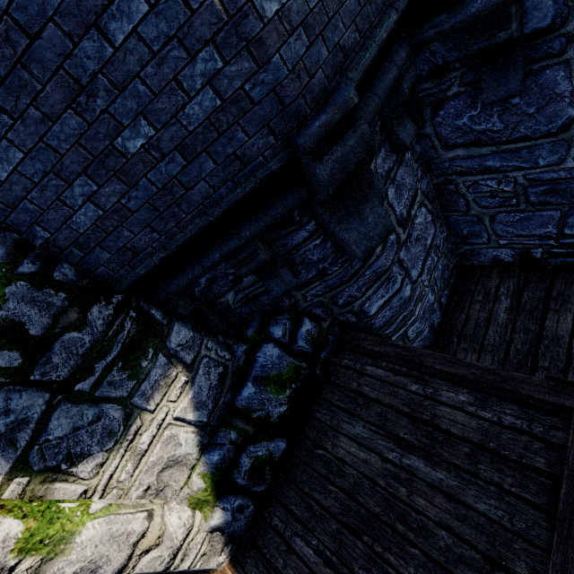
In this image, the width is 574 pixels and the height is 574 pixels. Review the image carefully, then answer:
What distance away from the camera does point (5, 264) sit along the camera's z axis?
1921mm

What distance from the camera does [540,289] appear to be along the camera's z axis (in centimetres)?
460

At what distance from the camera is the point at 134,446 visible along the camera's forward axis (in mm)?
2541

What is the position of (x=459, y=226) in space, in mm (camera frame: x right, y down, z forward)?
(2900, -1017, 4820)

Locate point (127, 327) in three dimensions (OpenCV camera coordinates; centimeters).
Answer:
(-137, 35, 247)

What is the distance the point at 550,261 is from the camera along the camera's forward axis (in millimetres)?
4551

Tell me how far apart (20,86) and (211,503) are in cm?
359

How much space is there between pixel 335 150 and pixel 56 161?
1739mm

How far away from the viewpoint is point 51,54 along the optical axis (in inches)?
56.5

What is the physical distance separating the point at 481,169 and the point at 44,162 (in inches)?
183

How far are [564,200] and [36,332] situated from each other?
5.72 metres

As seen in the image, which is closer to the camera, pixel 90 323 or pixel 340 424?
pixel 90 323

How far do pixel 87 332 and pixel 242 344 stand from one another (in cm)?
164

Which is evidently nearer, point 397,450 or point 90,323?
point 90,323

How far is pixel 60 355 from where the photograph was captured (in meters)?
2.11

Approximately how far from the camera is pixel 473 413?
2541 mm

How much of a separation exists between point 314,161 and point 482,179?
10.8 feet

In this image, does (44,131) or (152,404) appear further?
(152,404)

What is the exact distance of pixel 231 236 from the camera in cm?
243

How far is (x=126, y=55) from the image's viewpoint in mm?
1480

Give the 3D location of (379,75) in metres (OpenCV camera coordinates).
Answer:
(0.80, -1.83, 2.49)

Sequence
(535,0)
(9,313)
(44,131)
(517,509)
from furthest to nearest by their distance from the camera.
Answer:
(535,0), (517,509), (9,313), (44,131)

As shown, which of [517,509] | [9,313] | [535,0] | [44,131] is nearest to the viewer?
[44,131]
